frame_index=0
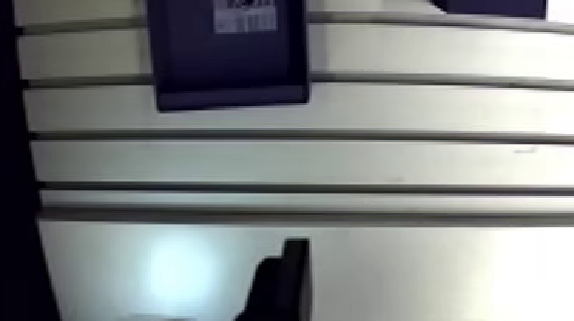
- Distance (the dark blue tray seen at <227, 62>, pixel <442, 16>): 18.1 cm
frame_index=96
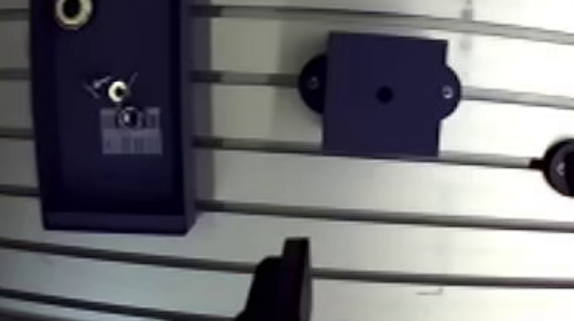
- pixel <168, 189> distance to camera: 45.9 cm
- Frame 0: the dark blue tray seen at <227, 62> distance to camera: 48.6 cm
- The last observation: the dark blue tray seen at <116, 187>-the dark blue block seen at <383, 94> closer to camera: the dark blue block
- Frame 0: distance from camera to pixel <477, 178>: 50.7 cm
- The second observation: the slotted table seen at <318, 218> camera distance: 46.1 cm
